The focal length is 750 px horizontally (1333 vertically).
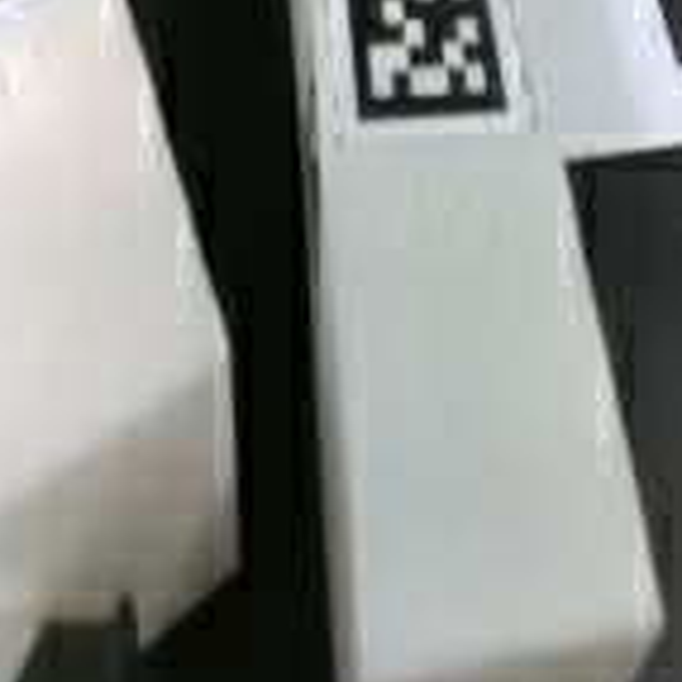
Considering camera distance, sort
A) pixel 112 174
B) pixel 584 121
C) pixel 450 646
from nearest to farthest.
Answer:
pixel 450 646
pixel 112 174
pixel 584 121

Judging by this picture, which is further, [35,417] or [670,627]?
[670,627]

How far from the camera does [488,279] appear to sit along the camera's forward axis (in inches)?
3.34

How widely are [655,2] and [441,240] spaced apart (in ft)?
0.29

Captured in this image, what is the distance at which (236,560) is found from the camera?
106mm

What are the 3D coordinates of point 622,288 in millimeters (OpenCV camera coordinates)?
(48, -5, 124)

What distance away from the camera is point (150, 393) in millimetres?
83

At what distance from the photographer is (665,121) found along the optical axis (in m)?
0.14

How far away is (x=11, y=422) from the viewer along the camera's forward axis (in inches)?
3.18

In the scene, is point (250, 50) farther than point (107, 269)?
Yes

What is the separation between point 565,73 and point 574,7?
0.039 feet

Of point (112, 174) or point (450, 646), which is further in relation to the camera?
point (112, 174)

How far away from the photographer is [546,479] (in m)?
0.08

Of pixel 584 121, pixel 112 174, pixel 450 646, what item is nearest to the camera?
pixel 450 646

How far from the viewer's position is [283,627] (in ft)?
0.34

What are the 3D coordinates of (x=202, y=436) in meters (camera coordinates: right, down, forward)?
(-0.016, 0.006, 0.089)

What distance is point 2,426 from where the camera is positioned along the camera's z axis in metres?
0.08

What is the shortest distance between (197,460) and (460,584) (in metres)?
0.03

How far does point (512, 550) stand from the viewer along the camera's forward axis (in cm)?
7.3

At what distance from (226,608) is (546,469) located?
0.156 ft

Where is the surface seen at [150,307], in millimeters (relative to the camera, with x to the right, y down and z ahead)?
(-21, -2, 86)

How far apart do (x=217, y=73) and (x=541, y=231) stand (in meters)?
0.07

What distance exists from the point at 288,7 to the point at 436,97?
0.06 metres
